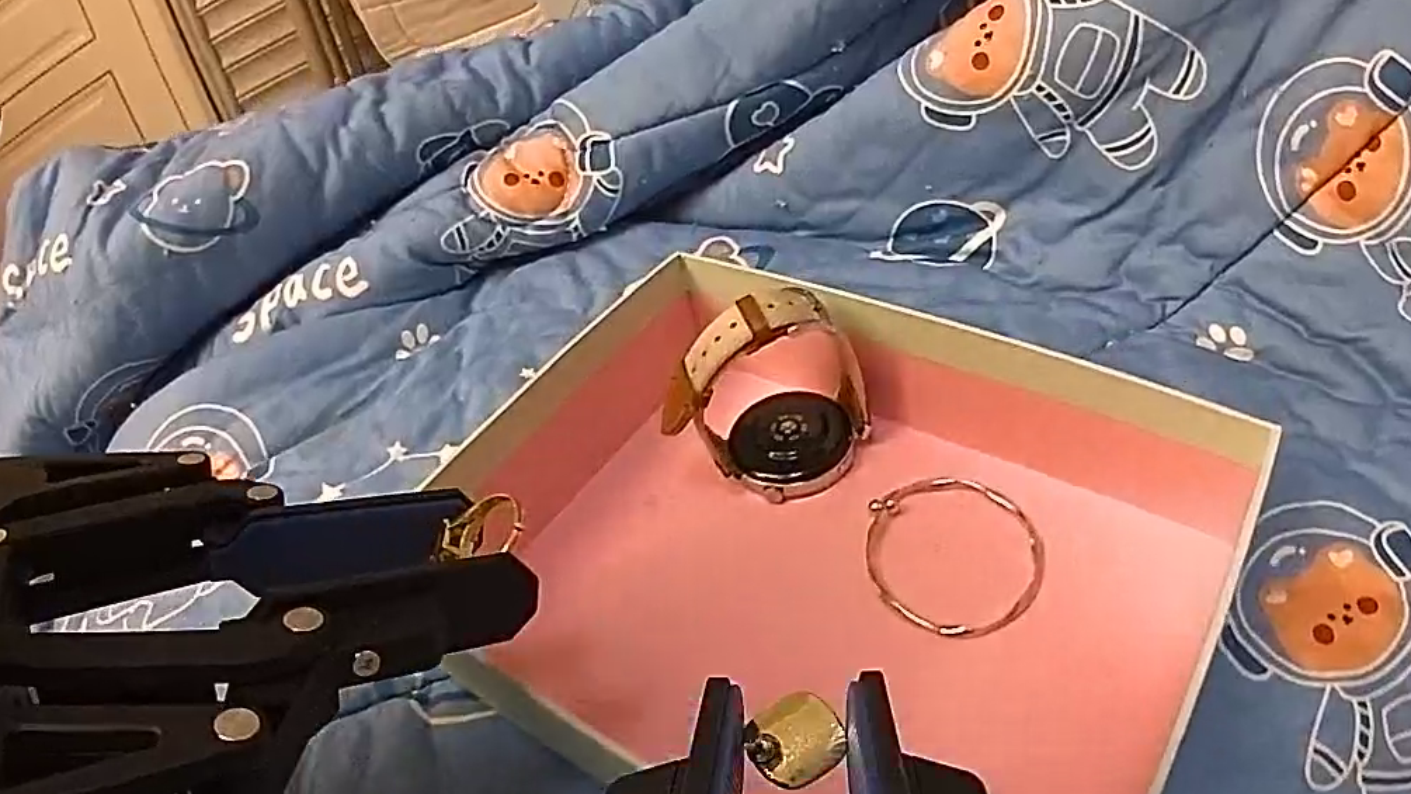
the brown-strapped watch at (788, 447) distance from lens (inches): 11
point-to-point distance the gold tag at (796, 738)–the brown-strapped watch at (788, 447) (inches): 6
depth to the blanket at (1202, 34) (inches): 10
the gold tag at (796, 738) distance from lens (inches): 5
